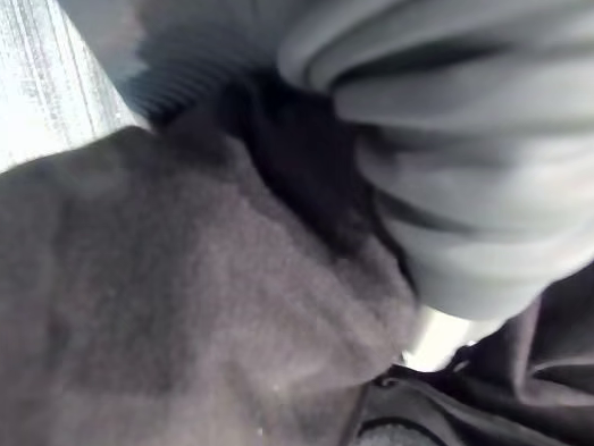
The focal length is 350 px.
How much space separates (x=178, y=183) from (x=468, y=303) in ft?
0.190

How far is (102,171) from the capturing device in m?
0.073

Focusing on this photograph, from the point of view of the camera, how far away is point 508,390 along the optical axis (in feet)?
0.285

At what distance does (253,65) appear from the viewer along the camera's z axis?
0.076m

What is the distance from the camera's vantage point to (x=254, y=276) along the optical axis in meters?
0.063

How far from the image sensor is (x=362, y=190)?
7.0cm

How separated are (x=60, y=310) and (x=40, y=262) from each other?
10 millimetres

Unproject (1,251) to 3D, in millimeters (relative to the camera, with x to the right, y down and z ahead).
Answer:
(-54, 5, 64)

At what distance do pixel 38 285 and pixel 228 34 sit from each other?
5.8cm

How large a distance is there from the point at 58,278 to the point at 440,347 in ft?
0.262

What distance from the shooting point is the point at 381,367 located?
0.235 feet

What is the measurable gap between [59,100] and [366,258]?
48.6cm

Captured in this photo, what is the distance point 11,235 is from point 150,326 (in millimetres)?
32

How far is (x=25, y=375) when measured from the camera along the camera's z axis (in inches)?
2.02

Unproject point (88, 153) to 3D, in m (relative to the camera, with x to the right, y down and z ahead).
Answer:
(-0.045, -0.015, 0.078)

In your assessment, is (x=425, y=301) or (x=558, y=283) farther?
(x=558, y=283)

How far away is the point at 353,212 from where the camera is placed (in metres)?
0.070

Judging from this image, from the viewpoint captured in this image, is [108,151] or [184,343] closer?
[184,343]

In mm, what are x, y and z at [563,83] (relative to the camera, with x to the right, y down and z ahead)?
(27, -14, 39)

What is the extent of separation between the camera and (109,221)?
70 mm

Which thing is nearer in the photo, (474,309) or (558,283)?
(474,309)
